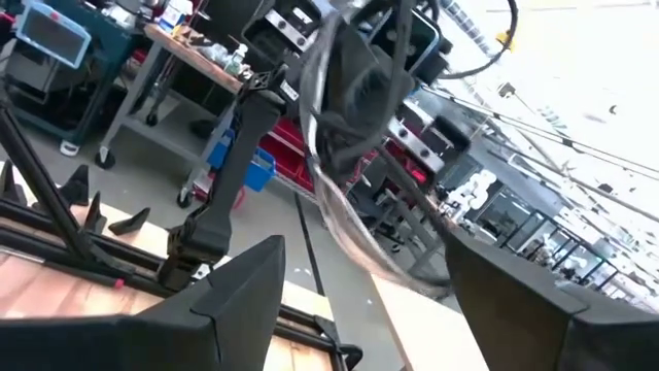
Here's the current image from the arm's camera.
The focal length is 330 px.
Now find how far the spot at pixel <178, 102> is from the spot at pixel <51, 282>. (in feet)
9.3 feet
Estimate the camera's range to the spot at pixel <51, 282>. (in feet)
1.6 feet
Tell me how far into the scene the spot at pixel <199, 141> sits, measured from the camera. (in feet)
8.4 feet
